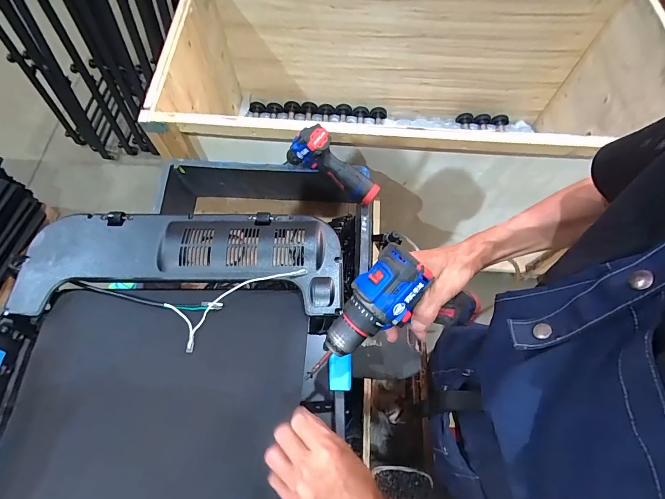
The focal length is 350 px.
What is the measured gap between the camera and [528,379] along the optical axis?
301 mm

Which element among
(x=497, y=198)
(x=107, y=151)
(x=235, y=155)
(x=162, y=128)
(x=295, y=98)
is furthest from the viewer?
(x=107, y=151)

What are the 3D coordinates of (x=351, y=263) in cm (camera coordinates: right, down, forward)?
(4.7, 3.6, 87.2)

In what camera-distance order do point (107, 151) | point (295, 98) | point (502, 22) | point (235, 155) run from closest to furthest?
1. point (235, 155)
2. point (502, 22)
3. point (295, 98)
4. point (107, 151)

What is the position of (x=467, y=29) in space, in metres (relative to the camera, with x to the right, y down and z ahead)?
(0.463, -0.757, 1.187)

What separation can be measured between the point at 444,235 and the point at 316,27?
0.820 meters

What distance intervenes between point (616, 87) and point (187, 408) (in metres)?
1.388

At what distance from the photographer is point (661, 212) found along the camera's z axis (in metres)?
0.260

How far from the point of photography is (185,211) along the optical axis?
3.065 feet

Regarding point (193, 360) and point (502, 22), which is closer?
point (193, 360)

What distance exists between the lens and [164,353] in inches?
20.05

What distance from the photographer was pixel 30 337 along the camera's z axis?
1.693 ft

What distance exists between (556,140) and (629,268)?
0.606 metres

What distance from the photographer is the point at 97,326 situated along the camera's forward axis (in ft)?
1.632

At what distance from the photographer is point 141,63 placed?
4.100 ft

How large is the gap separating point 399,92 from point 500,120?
1.480ft

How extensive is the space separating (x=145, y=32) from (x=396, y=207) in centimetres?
100.4

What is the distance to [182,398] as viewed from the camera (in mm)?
506

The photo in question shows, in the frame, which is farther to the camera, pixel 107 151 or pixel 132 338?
pixel 107 151

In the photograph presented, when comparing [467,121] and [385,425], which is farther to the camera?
[467,121]

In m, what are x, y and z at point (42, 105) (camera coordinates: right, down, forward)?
(-1.396, -0.692, 1.663)

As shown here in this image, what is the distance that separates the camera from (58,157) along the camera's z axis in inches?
66.40

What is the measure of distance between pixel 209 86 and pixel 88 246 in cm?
73.0
